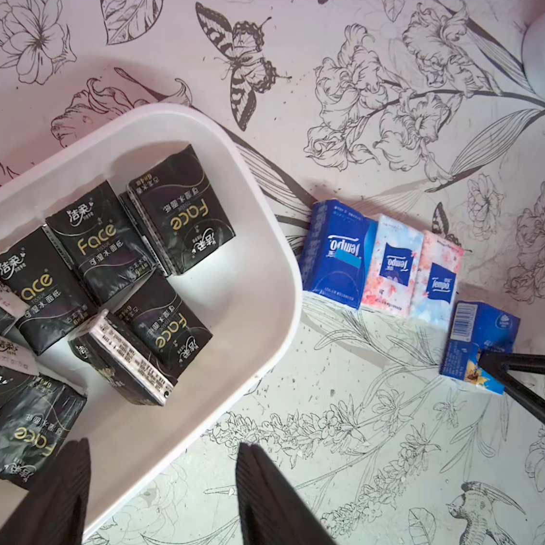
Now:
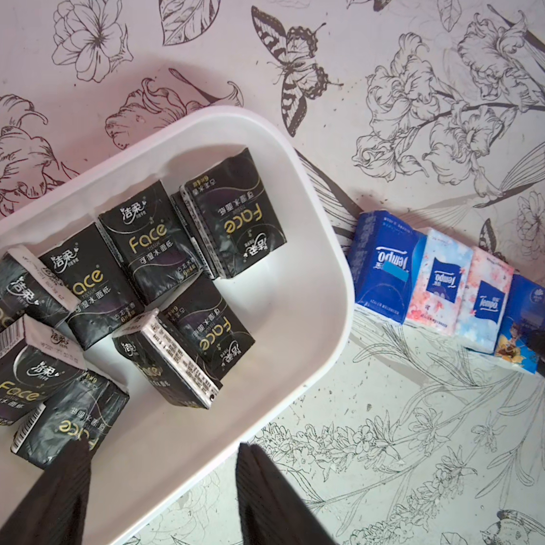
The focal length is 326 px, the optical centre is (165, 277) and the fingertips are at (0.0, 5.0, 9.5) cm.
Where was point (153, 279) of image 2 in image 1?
[105, 280]
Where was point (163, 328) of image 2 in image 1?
[113, 328]
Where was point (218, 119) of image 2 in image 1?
[157, 117]
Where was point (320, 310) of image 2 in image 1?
[271, 301]
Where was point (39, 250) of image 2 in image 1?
out of view
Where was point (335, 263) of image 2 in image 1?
[281, 254]
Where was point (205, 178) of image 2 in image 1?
[148, 177]
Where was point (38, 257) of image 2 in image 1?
out of view
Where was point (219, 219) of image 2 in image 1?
[165, 217]
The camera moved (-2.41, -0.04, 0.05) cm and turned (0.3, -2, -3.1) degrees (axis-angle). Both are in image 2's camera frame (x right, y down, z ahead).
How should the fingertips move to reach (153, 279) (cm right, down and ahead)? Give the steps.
Same point in image 1: (105, 280)
Lens distortion: small
With the camera's turn undone = (105, 280) rotated by (-0.3, 2, 3.1) degrees = (117, 279)
Disparity in x = 117 - 153 = -36 px
Pixels from centre = 117 - 165 = -48 px
Depth = (focal length * move right - pixels from centre * move ahead) / disparity = (326 * (-2.41) - (-48) * 0.05) / (-36) = (-785.66 - (-2.4)) / (-36) = -783.26 / (-36) = 21.8 cm
Right of the camera = (x - centre x) * depth / focal length = (153 - 165) * 21.8 / 326 = -0.8 cm
Down from the camera = (y - centre y) * depth / focal length = (279 - 277) * 21.8 / 326 = 0.1 cm
From the fingertips = (right, down, depth) - fingertips = (-0.8, 0.1, 21.8) - (0.0, 5.0, 9.5) = (-0.8, -4.9, 12.3) cm
Between the fingers? no
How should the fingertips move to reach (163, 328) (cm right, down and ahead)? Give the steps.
Same point in image 1: (113, 328)
Lens distortion: small
With the camera's turn undone = (113, 328) rotated by (-0.3, 2, 3.1) degrees = (122, 327)
Disparity in x = 122 - 163 = -41 px
Pixels from centre = 122 - 165 = -43 px
Depth = (focal length * move right - pixels from centre * move ahead) / disparity = (326 * (-2.41) - (-43) * 0.05) / (-41) = (-785.66 - (-2.15)) / (-41) = -783.51 / (-41) = 19.1 cm
Right of the camera ≈ -0.1 cm
Down from the camera ≈ 2.8 cm
From the fingertips = (right, down, depth) - fingertips = (-0.1, 2.8, 19.1) - (0.0, 5.0, 9.5) = (-0.1, -2.2, 9.6) cm
Between the fingers? no
